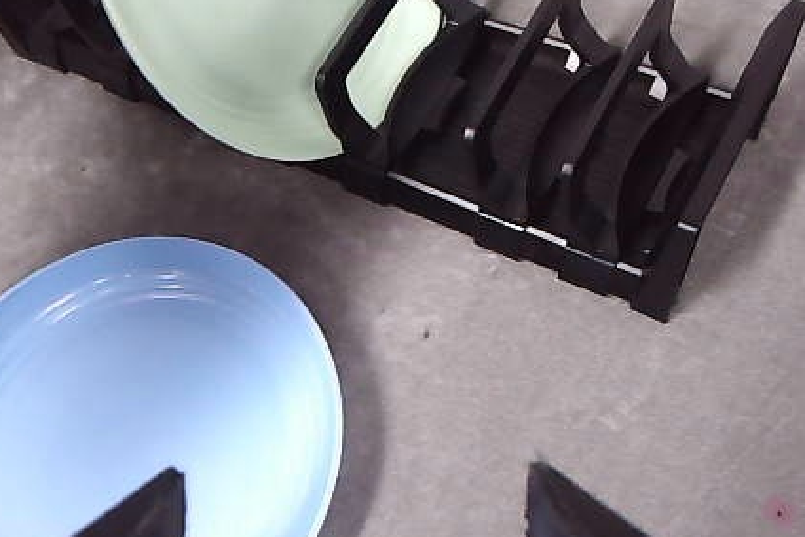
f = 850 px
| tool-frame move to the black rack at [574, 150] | right by 86 millimetres, up by 2 millimetres and forward by 226 millimetres |
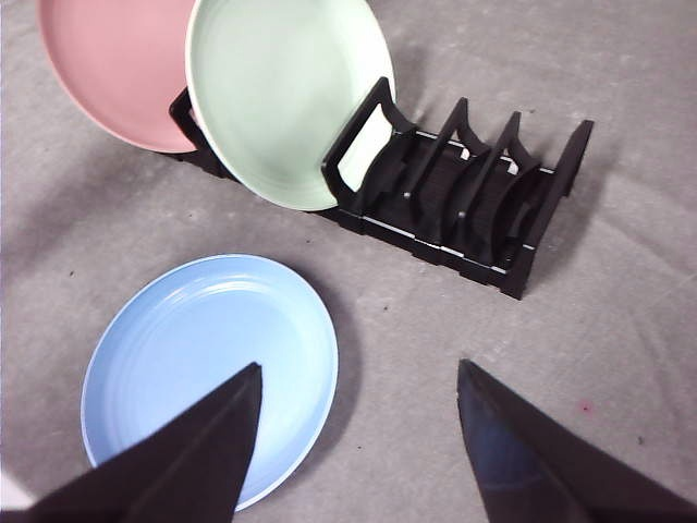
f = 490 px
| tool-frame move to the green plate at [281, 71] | left by 62 millimetres, up by 70 millimetres and forward by 326 millimetres |
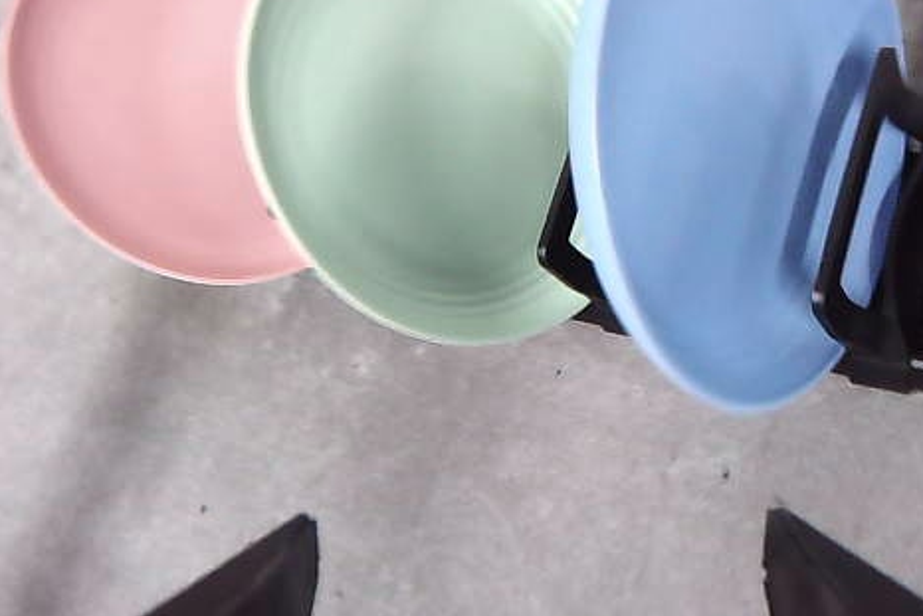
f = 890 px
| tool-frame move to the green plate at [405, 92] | left by 58 millimetres, up by 27 millimetres and forward by 297 millimetres |
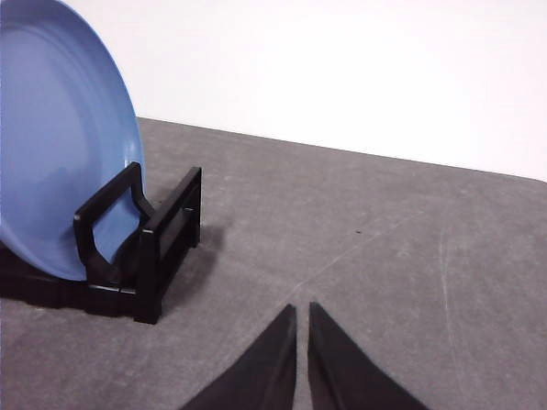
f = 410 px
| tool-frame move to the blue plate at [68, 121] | left by 184 millimetres, up by 25 millimetres and forward by 230 millimetres |
